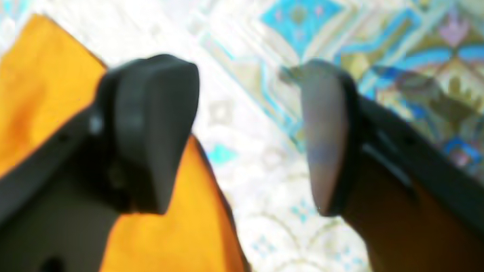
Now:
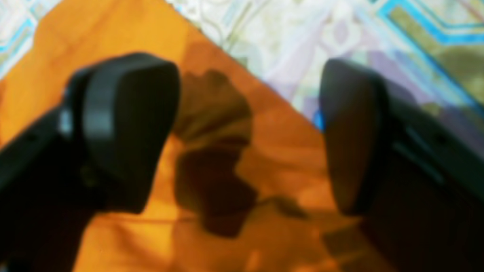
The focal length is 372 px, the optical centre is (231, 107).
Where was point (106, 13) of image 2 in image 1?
[43, 50]
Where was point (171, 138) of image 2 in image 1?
hidden
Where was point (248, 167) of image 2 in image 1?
hidden
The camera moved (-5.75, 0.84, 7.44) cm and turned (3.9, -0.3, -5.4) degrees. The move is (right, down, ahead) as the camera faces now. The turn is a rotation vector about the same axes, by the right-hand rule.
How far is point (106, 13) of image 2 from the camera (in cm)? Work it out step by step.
In image 1: (43, 50)
Lens distortion: small
With the camera's turn undone = (43, 50) rotated by (-3.9, 0.3, 5.4) degrees = (52, 59)
Shift in x = 52 - 106 = -54 px
Pixels from centre = 52 - 231 = -179 px
Depth = (focal length * move right - pixels from centre * move ahead) / shift = (372 * (-5.75) - (-179) * 7.44) / (-54) = (-2139 - (-1331.76)) / (-54) = -807.24 / (-54) = 14.9 cm
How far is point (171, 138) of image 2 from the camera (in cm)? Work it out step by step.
In image 1: hidden, so can't triangulate
Depth ≈ 13.7 cm
